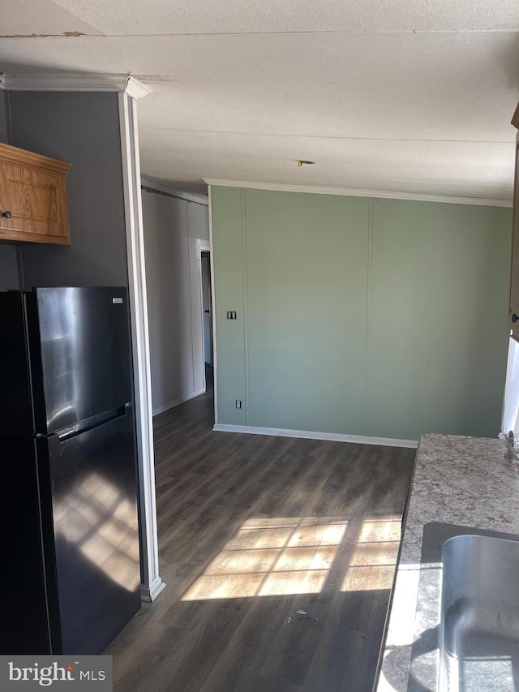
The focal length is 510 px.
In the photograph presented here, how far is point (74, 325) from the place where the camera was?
2.04 m

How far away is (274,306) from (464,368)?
196cm

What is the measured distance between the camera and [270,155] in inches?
139

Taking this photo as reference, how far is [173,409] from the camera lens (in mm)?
6547

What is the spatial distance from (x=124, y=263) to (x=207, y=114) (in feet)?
2.87

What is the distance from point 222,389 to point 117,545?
3333mm

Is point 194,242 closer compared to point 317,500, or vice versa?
point 317,500

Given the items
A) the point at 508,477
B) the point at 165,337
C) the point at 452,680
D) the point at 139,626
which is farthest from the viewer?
the point at 165,337

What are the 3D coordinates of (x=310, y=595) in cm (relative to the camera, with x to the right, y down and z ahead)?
(27, 132, 273)

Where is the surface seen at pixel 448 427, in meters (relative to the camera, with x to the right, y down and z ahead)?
(1.82, 0.78, 4.95)

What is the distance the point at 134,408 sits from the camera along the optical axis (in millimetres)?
2520

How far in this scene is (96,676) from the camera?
2102 mm

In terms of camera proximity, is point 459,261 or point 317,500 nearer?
point 317,500

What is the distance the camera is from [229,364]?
560cm

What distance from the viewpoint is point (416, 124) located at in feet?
7.55

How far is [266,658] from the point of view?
2273 millimetres

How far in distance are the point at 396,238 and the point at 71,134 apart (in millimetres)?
3343

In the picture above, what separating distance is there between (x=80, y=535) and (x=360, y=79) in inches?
81.2

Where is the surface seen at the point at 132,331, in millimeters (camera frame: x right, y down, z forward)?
(-614, -71, 2484)

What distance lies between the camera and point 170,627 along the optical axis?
2461 millimetres

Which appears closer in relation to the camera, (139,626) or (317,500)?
(139,626)

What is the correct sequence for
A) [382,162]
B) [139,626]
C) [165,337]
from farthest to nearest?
[165,337], [382,162], [139,626]

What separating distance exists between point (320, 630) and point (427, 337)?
3.16 meters
